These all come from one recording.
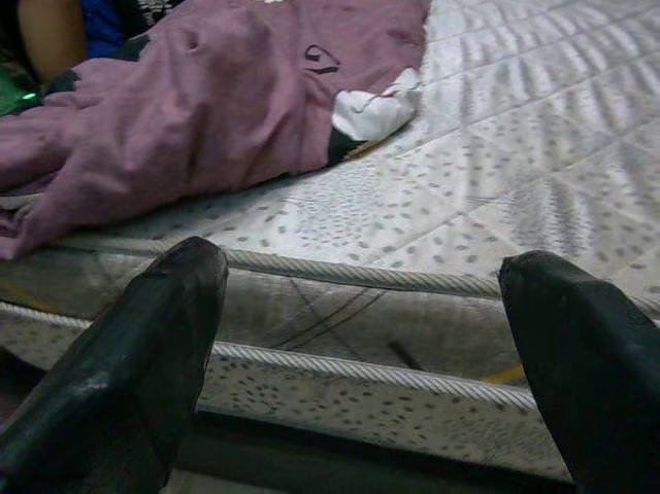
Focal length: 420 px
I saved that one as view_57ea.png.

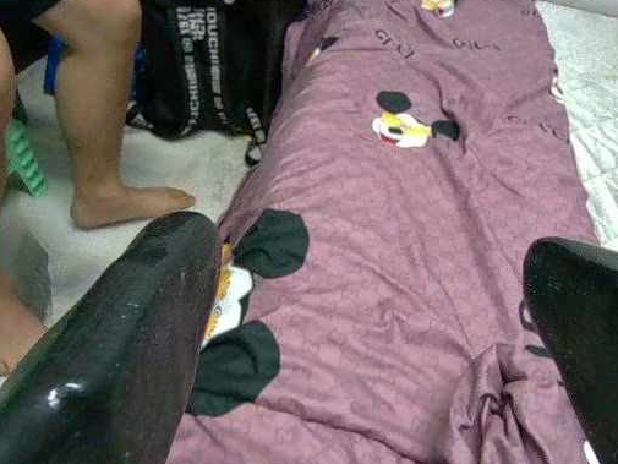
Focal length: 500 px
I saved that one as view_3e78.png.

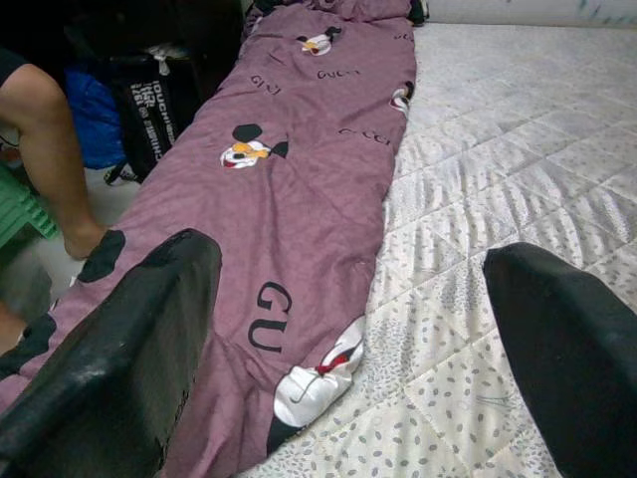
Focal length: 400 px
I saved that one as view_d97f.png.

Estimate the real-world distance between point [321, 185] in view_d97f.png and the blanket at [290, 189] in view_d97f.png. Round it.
5 cm.
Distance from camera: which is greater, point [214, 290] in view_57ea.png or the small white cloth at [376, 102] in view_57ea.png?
The small white cloth at [376, 102] in view_57ea.png.
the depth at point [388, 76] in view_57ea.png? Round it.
42 cm.
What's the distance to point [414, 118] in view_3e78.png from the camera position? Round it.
72 cm.
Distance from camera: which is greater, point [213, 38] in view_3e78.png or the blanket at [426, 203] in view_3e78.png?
Point [213, 38] in view_3e78.png.
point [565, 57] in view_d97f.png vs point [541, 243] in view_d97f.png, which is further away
Point [565, 57] in view_d97f.png.
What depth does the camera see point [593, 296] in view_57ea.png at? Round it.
7 cm.
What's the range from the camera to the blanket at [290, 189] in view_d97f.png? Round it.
63 cm.
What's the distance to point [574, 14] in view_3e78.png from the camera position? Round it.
118 cm.
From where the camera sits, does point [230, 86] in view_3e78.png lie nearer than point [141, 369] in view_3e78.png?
No.
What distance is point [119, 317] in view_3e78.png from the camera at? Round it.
6 cm.
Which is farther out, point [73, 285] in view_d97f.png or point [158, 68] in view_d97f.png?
Point [158, 68] in view_d97f.png.
